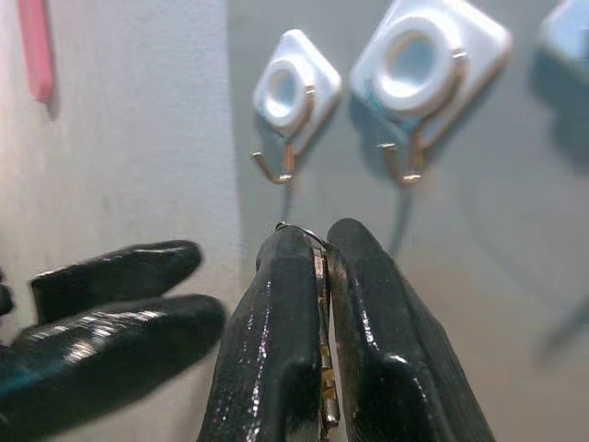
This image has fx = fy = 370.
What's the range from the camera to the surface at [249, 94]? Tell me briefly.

That's 19.3 centimeters.

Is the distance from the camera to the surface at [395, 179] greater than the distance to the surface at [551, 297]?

yes

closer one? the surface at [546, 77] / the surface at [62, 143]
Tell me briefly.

It looks like the surface at [546, 77] is nearer.

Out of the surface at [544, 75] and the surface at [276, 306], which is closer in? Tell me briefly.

Going with the surface at [276, 306].

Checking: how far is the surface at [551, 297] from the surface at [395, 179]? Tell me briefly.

Close to 6.0 centimeters.

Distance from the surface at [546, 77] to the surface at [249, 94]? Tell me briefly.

I'd say 13.3 centimeters.

